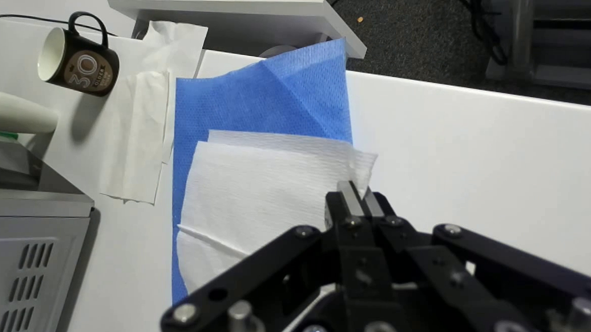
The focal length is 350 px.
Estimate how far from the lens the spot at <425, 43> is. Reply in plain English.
The spot at <425, 43> sits about 1207 millimeters away.

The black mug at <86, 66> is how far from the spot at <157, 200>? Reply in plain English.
Somewhere around 248 millimeters.

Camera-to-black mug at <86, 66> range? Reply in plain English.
Somewhere near 527 millimeters.

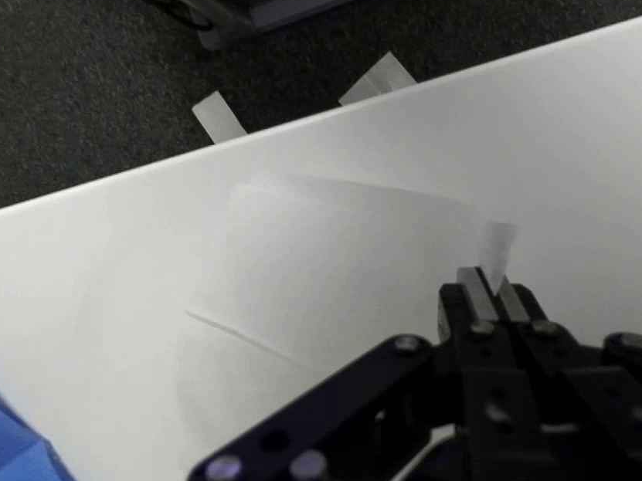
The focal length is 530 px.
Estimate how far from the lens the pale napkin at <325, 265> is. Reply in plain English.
The pale napkin at <325, 265> sits about 318 millimeters away.

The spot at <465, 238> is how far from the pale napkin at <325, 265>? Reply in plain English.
Somewhere around 84 millimeters.

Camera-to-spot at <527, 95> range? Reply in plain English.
Somewhere near 281 millimeters.

